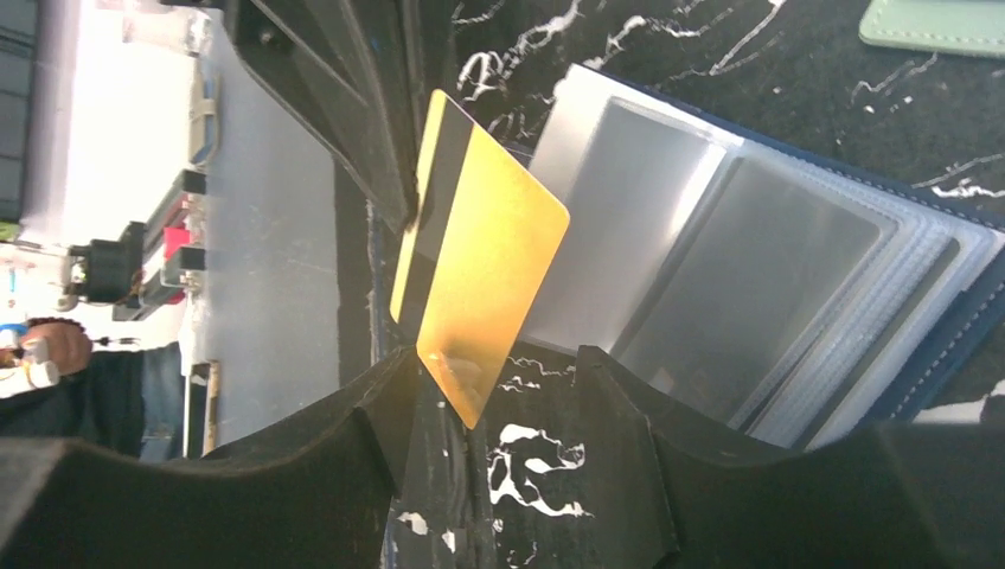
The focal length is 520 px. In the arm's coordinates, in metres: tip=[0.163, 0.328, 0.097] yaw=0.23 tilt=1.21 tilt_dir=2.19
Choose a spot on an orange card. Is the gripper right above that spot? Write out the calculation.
Orange card: at (485, 285)
Going straight down, the gripper lands at: (476, 350)
Gap right in the picture ≈ 0.017 m
Gap up in the picture ≈ 0.016 m
Picture right, in the arm's axes = (cos(yaw), sin(yaw)) = (cos(0.23), sin(0.23)) = (0.974, 0.228)
Picture up, in the arm's axes = (-sin(yaw), cos(yaw)) = (-0.228, 0.974)
Move = gap right × picture right + gap up × picture up = 0.017 × (0.974, 0.228) + 0.016 × (-0.228, 0.974) = (0.013, 0.019) m
New position = tip + move = (0.163, 0.328) + (0.013, 0.019) = (0.176, 0.347) m
Distance to move = √(0.013² + 0.019²) = 0.023 m
Lined up (within 0.02 m)? 0.023 ≥ 0.02, so no
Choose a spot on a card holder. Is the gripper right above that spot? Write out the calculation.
Card holder: at (759, 274)
Going straight down, the gripper lands at: (476, 350)
Gap right in the picture ≈ 0.061 m
Gap up in the picture ≈ 0.021 m
Picture right, in the arm's axes = (cos(yaw), sin(yaw)) = (cos(0.23), sin(0.23)) = (0.974, 0.228)
Picture up, in the arm's axes = (-sin(yaw), cos(yaw)) = (-0.228, 0.974)
Move = gap right × picture right + gap up × picture up = 0.061 × (0.974, 0.228) + 0.021 × (-0.228, 0.974) = (0.055, 0.034) m
New position = tip + move = (0.163, 0.328) + (0.055, 0.034) = (0.218, 0.362) m
Distance to move = √(0.055² + 0.034²) = 0.065 m
Lined up (within 0.02 m)? 0.065 ≥ 0.02, so no
